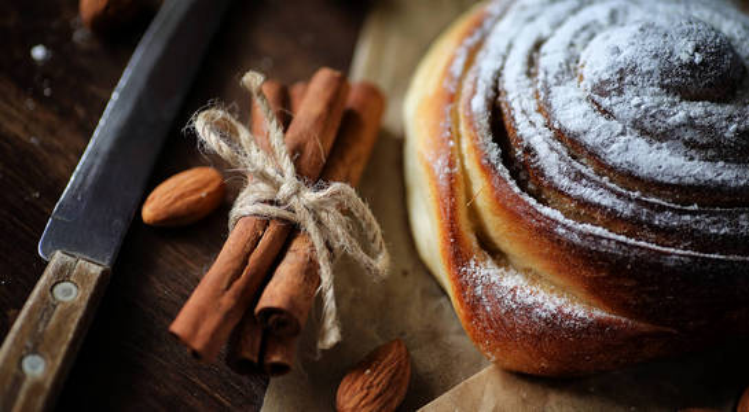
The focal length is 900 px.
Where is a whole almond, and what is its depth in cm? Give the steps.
Location: (184, 198)
Opposite edges: (143, 217), (223, 179)
Size in the image = √((223 − 143)² + (217 − 179)²) = 89 px
Actual size ≈ 2.4 cm
Depth = focal length × actual size ÷ size in the image = 900 × 2.4 ÷ 89 = 24.3 cm
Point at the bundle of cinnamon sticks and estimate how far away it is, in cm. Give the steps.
Location: (276, 249)
Opposite edges: (227, 359), (342, 76)
Size in the image = √((342 − 227)² + (359 − 76)²) = 305 px
Actual size ≈ 7.4 cm
Depth = focal length × actual size ÷ size in the image = 900 × 7.4 ÷ 305 = 21.8 cm
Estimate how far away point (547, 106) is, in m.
0.23
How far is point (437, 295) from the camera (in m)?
0.25
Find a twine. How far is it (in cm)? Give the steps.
Location: (296, 201)
Opposite edges: (221, 110), (378, 278)
Size in the image = √((378 − 221)² + (278 − 110)²) = 230 px
Actual size ≈ 5.6 cm
Depth = focal length × actual size ÷ size in the image = 900 × 5.6 ÷ 230 = 21.9 cm
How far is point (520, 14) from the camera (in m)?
0.26
